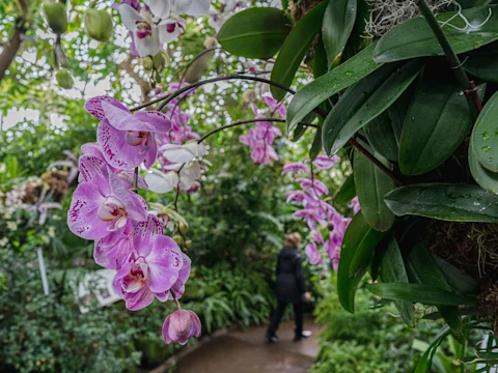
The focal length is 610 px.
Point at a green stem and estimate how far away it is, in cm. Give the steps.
Pixel: (248, 122)
Opposite edges: (197, 140), (316, 124)
Apparent size = √((316 − 197)² + (140 − 124)²) = 120 px
True size ≈ 17.3 cm
Distance = focal length × true size / apparent size = 610 × 17.3 / 120 = 87.9 cm
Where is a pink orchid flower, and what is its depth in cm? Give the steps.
Pixel: (148, 266)
Opposite edges: (133, 310), (162, 226)
Apparent size = √((162 − 133)² + (310 − 226)²) = 89 px
True size ≈ 10.4 cm
Distance = focal length × true size / apparent size = 610 × 10.4 / 89 = 71.3 cm
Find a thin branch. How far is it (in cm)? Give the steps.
Pixel: (278, 86)
Opposite edges: (139, 105), (400, 181)
Apparent size = √((400 − 139)² + (181 − 105)²) = 272 px
True size ≈ 36.9 cm
Distance = focal length × true size / apparent size = 610 × 36.9 / 272 = 82.8 cm
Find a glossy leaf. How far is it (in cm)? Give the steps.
Pixel: (419, 294)
Opposite edges: (366, 287), (475, 300)
Apparent size = √((475 − 366)² + (300 − 287)²) = 110 px
True size ≈ 14.8 cm
Distance = focal length × true size / apparent size = 610 × 14.8 / 110 = 82.1 cm
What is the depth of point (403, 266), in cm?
87.9
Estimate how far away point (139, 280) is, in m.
0.712
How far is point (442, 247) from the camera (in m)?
0.897
